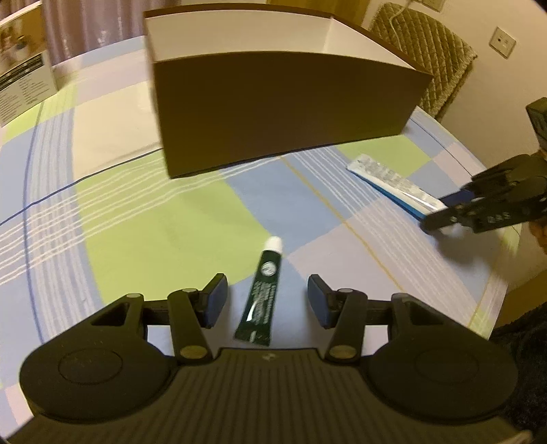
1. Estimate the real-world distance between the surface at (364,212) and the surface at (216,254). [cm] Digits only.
14.7
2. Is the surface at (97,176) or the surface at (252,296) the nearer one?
surface at (252,296)
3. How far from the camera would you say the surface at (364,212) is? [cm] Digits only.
24.1
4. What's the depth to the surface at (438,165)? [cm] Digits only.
32.2
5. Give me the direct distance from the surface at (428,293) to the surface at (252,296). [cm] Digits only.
16.5
